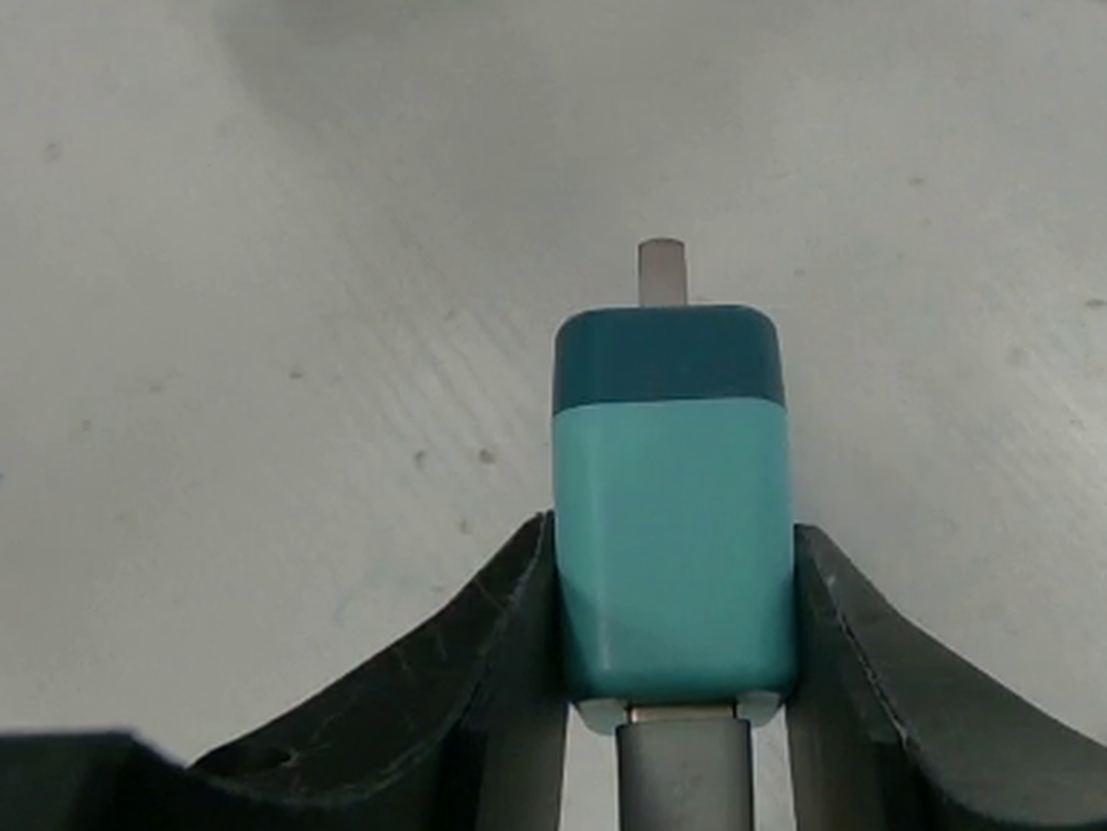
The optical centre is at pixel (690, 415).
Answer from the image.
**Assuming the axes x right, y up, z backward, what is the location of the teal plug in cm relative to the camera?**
(-0.2, 0.0, -12.1)

